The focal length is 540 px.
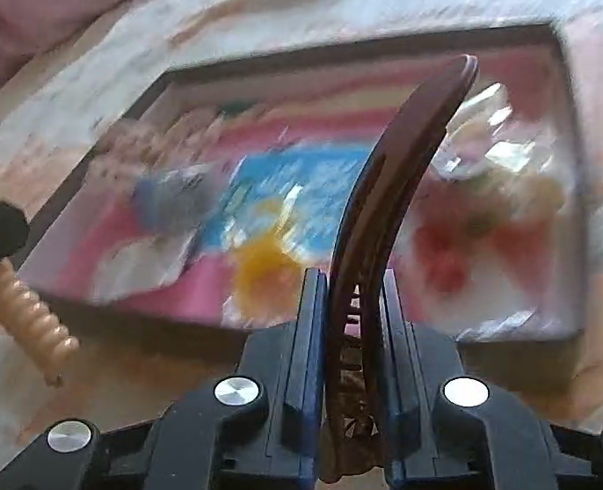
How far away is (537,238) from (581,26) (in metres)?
0.221

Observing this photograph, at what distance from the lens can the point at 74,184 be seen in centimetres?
34.1

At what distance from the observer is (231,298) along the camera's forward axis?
0.844ft

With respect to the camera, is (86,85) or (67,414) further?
(86,85)

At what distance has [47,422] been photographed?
24.2 centimetres

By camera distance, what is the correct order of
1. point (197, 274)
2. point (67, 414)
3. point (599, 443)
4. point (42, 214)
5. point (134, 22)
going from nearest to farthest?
1. point (599, 443)
2. point (67, 414)
3. point (197, 274)
4. point (42, 214)
5. point (134, 22)

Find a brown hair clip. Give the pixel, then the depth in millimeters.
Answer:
(385, 192), 95 millimeters

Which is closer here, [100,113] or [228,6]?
[100,113]

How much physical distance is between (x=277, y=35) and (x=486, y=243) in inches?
13.83

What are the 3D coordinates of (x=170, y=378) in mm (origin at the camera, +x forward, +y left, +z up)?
(244, 61, -64)

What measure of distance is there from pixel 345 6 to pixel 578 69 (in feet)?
0.845

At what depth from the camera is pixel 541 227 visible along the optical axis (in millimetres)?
225

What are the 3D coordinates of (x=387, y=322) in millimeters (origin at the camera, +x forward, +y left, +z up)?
(98, -16, -14)

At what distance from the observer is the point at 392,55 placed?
0.343 m

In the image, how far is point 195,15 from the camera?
613mm

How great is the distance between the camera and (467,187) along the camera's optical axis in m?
0.203

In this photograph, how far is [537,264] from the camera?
0.708 feet

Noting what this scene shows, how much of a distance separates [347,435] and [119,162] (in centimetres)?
26.6
